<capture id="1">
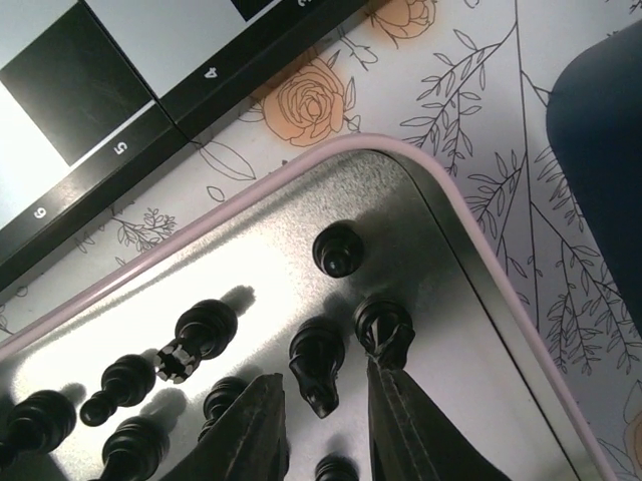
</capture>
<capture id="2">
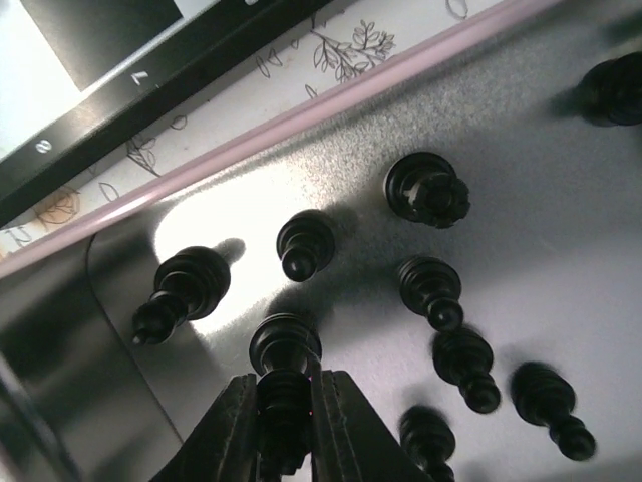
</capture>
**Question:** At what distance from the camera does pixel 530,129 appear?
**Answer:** Roughly 4.4 inches from the viewpoint.

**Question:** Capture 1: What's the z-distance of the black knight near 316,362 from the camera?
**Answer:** Depth: 4.9 inches.

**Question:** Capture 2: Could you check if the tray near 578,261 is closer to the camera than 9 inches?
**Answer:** yes

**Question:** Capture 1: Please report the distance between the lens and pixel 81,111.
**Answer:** Roughly 4.8 inches.

